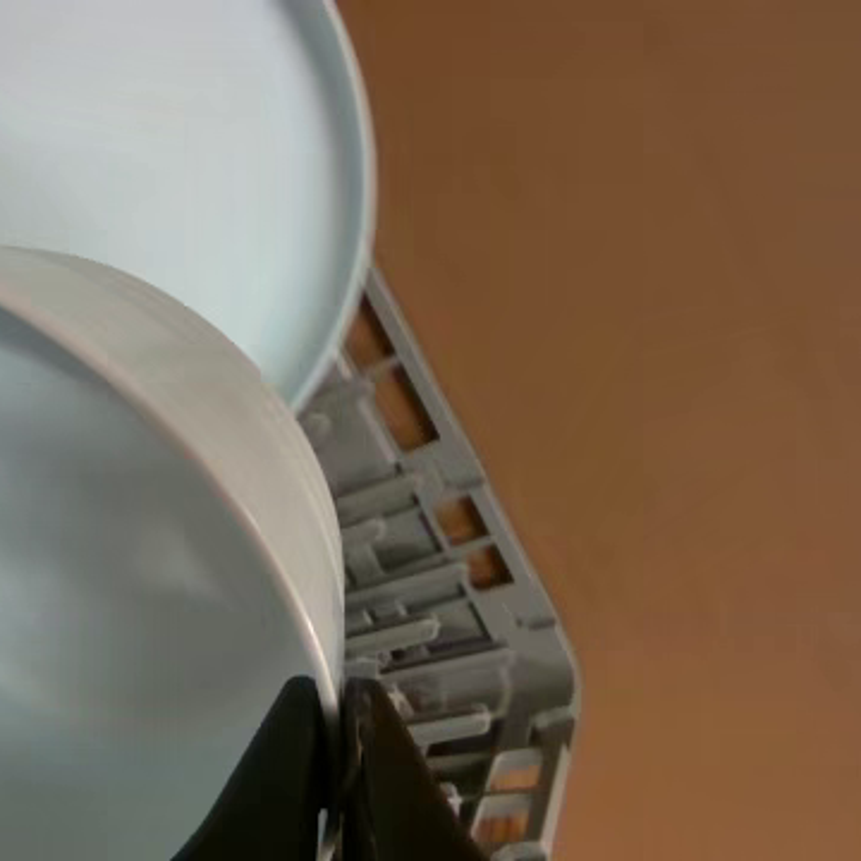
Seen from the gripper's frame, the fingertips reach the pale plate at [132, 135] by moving 5.7cm left, 5.6cm up and 16.3cm forward.
